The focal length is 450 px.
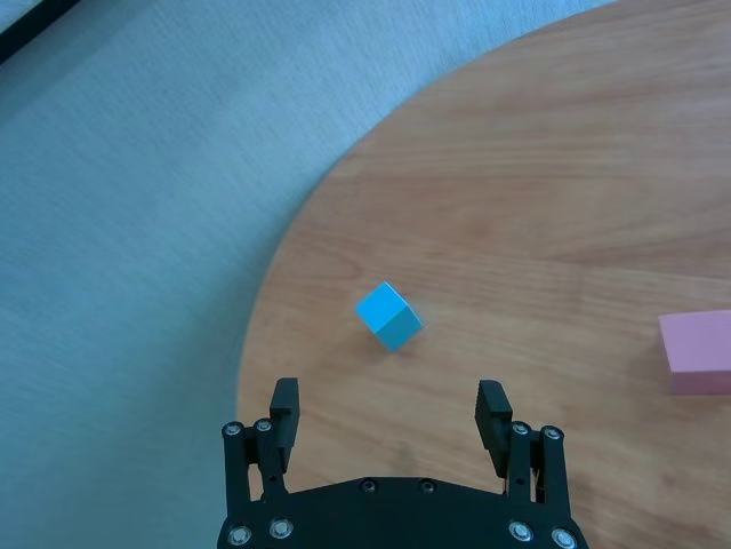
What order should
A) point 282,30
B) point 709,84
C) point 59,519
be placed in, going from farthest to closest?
point 59,519 > point 282,30 > point 709,84

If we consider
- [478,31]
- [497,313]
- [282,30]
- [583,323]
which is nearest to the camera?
[583,323]

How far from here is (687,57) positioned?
13.63 inches

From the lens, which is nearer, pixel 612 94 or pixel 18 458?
pixel 612 94

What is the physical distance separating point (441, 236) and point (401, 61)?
224 millimetres

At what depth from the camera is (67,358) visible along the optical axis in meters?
0.452

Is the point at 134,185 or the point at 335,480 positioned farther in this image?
the point at 134,185

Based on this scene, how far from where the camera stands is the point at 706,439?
0.211 metres

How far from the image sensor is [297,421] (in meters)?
0.160

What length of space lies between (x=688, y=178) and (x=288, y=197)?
0.351 m

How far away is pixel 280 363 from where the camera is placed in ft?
1.183

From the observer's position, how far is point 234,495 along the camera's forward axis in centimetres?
11.8

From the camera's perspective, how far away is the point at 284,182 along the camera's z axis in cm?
47.3

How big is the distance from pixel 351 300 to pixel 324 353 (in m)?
0.049

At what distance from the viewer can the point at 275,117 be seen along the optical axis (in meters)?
0.433

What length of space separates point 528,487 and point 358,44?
1.404 feet

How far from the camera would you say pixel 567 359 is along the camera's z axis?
10.27 inches

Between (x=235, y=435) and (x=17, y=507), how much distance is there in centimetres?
54.9

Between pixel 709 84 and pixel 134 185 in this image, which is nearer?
pixel 709 84

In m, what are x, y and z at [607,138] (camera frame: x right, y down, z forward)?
(0.187, -0.106, 0.337)

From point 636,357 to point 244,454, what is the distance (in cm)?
21.7

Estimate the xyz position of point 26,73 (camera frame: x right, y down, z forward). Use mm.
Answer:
(-244, -150, 325)

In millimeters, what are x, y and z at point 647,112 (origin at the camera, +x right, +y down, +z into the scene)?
(216, -125, 334)
